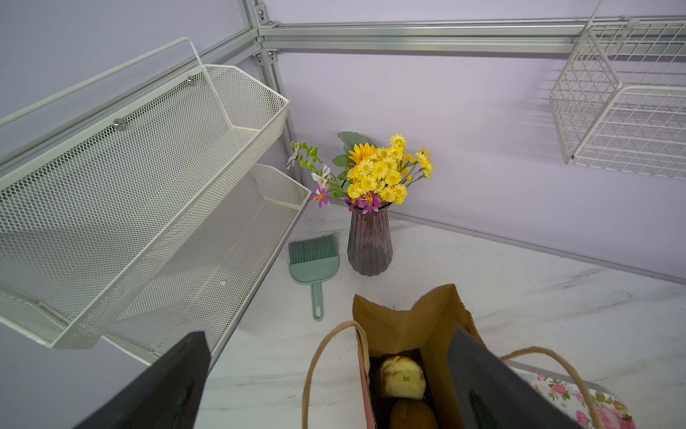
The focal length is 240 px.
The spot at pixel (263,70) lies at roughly fifty-one centimetres from the camera.
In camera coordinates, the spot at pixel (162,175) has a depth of thirty-four centimetres.
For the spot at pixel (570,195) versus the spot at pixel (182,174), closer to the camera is the spot at pixel (182,174).
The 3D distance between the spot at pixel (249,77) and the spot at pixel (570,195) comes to sixty centimetres.
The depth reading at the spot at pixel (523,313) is forty-six centimetres.
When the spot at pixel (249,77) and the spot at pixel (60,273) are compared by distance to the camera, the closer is the spot at pixel (60,273).
